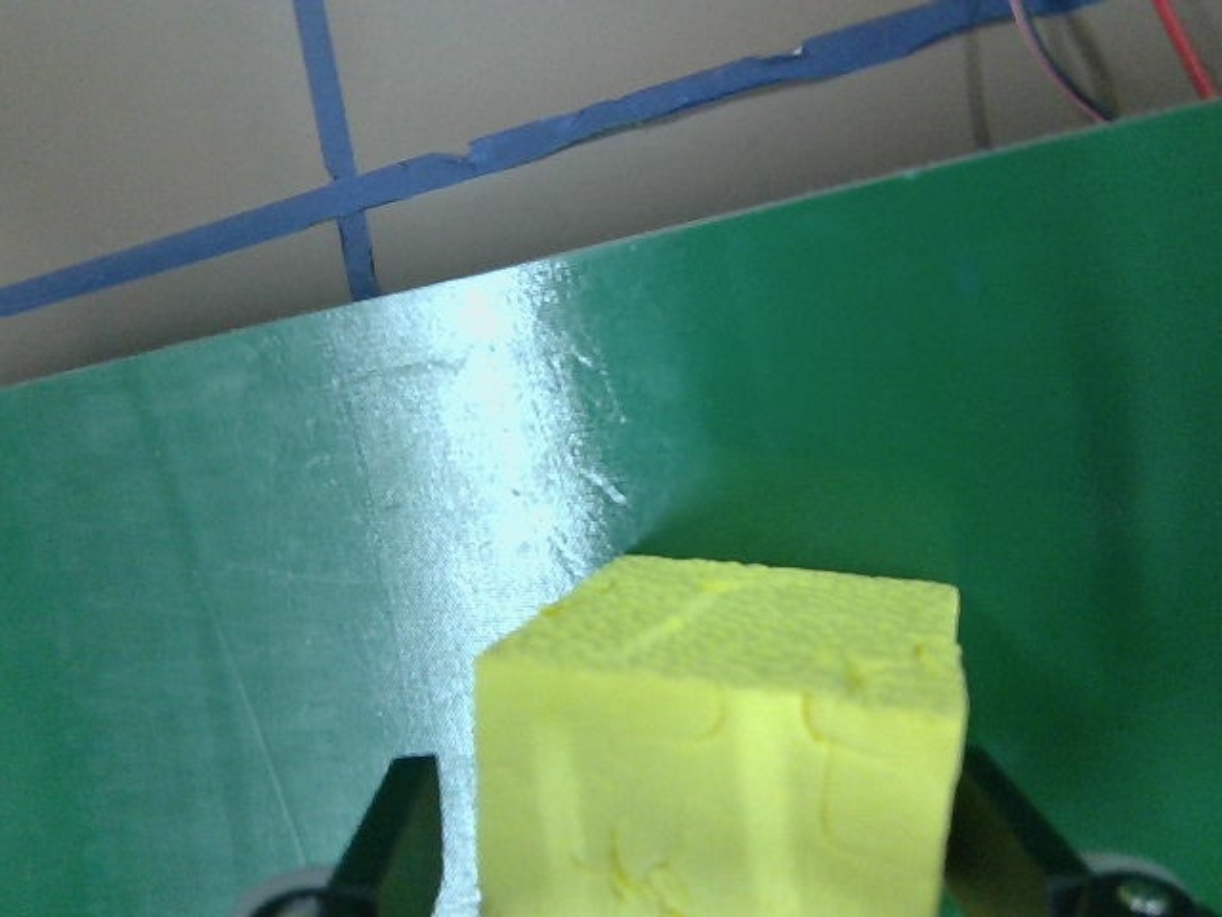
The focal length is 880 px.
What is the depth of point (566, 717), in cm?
11.6
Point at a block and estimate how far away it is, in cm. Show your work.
Pixel: (737, 753)
Endpoints: (474, 736), (965, 736)
Apparent size = 965 - 474 = 491 px
Physical size ≈ 6.3 cm
Depth = focal length · physical size / apparent size = 880 · 6.3 / 491 = 11.3 cm
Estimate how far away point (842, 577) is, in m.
0.15
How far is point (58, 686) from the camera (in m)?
0.22
